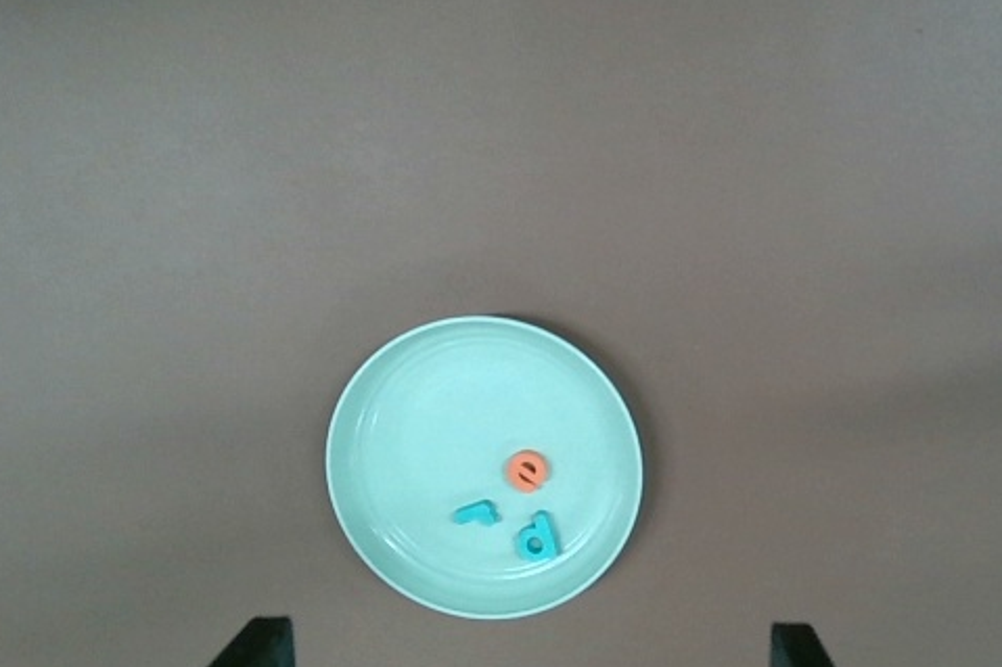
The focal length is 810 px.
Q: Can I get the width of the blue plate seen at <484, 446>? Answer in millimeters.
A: roughly 198 millimetres
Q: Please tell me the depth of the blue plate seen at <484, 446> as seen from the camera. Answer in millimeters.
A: roughly 522 millimetres
